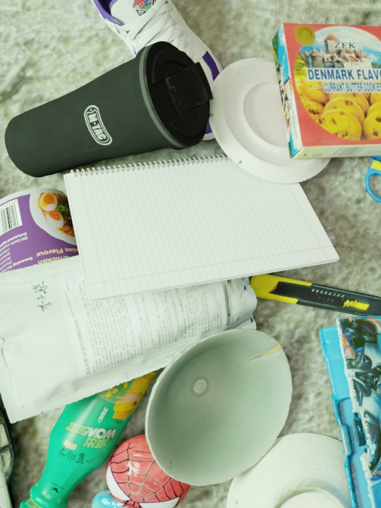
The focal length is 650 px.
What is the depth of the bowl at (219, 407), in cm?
69.7
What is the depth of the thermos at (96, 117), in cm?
68.5
